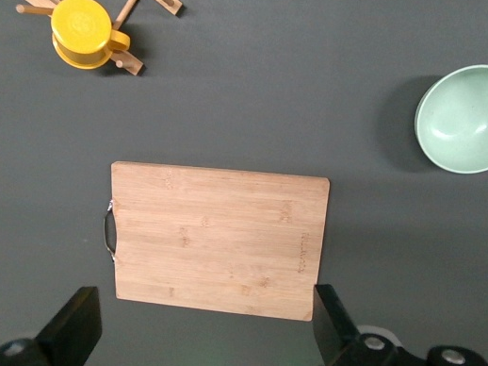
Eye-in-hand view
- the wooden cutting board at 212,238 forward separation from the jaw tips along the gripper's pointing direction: 40.2cm.
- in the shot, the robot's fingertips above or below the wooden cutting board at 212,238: Below.
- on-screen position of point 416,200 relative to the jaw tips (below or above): Above.
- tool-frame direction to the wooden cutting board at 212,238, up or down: Down.
